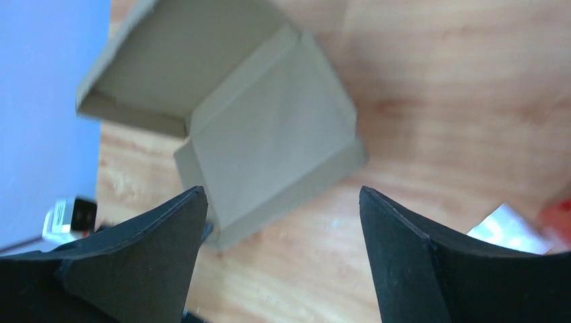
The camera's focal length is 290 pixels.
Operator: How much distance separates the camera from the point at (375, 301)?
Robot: 0.335 metres
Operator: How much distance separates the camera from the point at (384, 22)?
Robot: 0.325 metres
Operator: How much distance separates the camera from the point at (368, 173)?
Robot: 0.337 metres
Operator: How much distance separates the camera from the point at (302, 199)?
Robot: 0.270 metres
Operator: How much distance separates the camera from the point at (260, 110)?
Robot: 0.336 metres
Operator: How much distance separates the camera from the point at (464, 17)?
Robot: 0.288 metres
